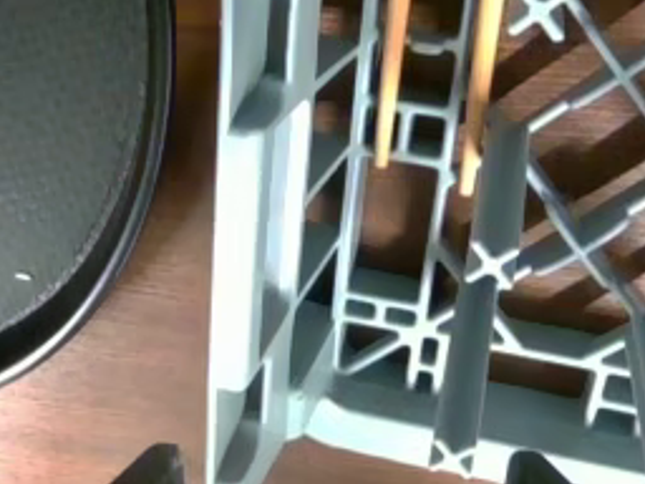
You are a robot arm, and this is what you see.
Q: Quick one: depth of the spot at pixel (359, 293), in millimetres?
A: 274 millimetres
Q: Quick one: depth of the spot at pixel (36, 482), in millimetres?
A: 384 millimetres
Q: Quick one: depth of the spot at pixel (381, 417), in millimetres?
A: 278 millimetres
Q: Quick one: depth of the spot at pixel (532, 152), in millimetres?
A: 254 millimetres
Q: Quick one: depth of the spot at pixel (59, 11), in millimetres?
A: 270 millimetres
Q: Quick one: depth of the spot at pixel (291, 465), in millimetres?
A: 341 millimetres
